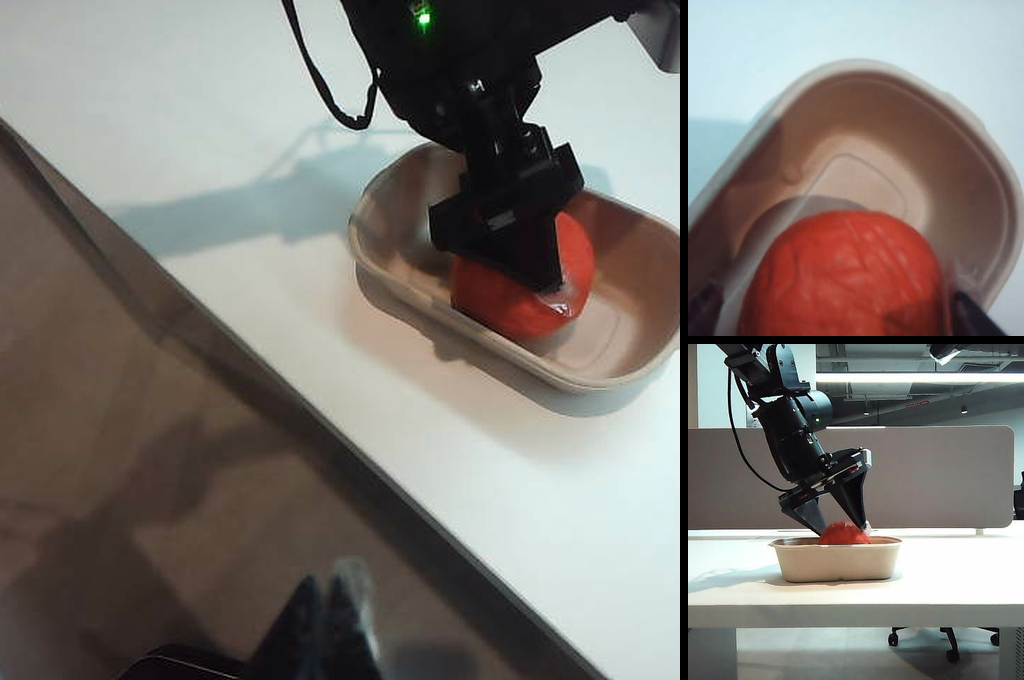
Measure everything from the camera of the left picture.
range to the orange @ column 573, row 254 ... 32.7 cm
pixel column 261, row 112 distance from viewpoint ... 50.1 cm
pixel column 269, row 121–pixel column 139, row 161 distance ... 10.1 cm
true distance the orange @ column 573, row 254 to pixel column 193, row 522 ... 88.5 cm
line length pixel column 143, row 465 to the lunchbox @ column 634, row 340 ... 94.8 cm
